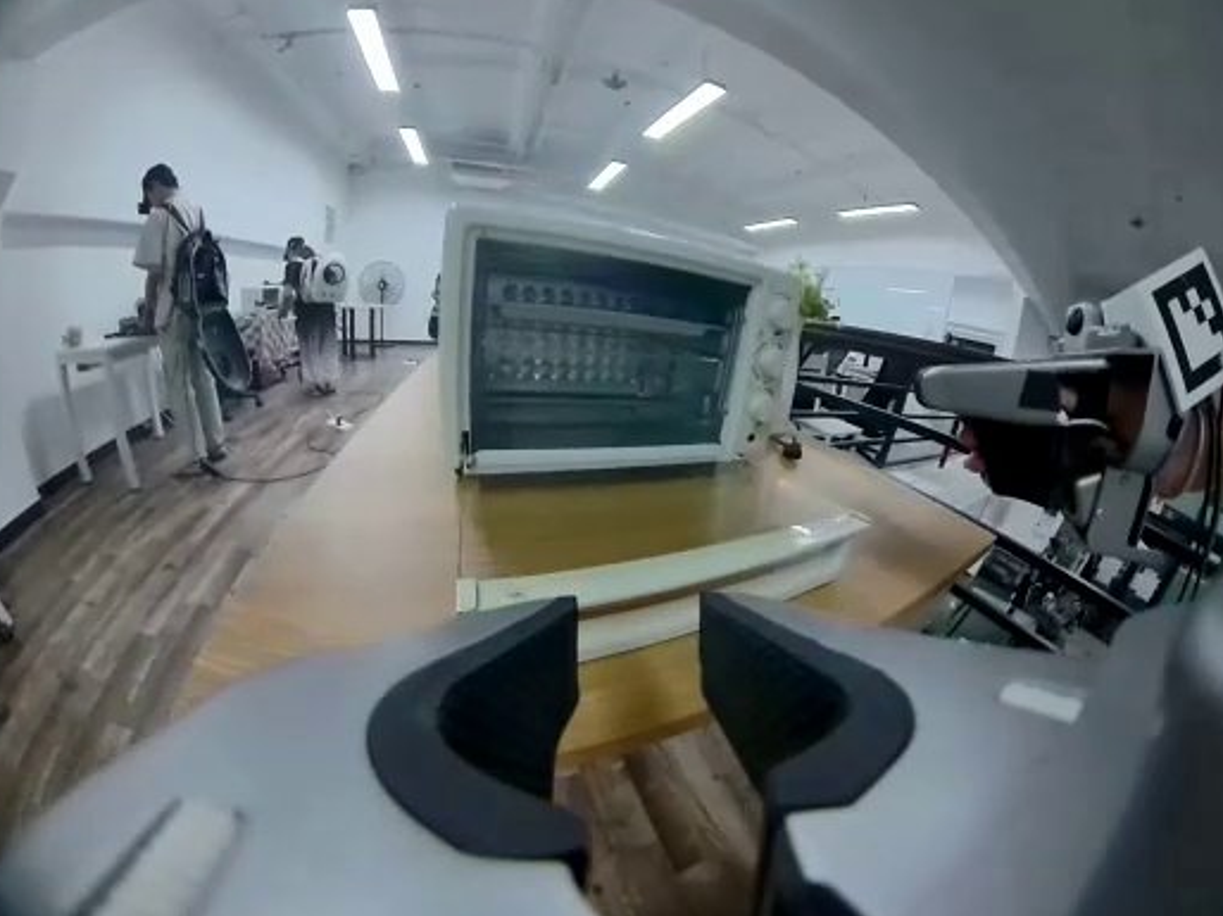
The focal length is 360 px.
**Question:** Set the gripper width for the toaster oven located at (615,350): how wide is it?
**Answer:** Roughly 25.2 centimetres.

